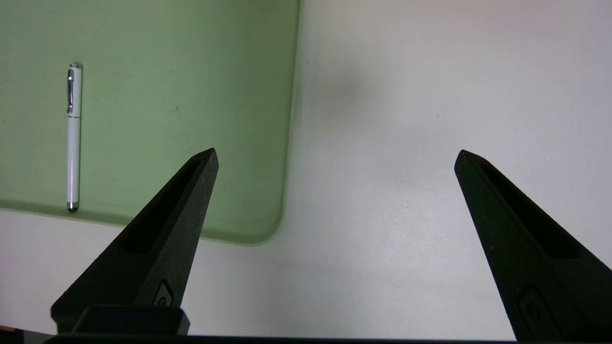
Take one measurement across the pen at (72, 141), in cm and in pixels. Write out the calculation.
Actual span ≈ 14.0 cm
Edge pixels: (71, 211), (75, 63)
Span in the image = √((75 - 71)² + (211 - 63)²) = 148 px
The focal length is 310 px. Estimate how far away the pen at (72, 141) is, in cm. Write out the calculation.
Depth = focal length · actual span / span in the image = 310 · 14.0 / 148 = 29.3 cm
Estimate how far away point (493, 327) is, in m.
0.27
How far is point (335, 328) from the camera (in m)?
0.29
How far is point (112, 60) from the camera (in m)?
0.28
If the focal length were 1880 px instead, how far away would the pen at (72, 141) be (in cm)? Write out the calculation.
Depth = focal length · actual span / span in the image = 1880 · 14.0 / 148 = 177.8 cm
